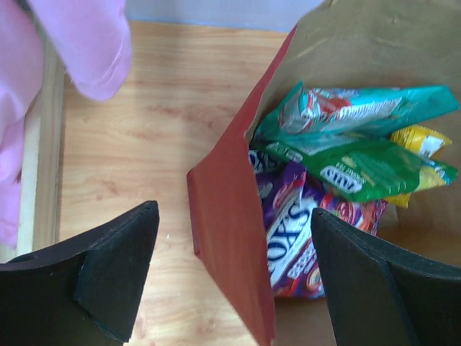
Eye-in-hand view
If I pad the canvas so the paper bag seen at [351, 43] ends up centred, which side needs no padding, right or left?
left

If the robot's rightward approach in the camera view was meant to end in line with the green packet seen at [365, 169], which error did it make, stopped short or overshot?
stopped short

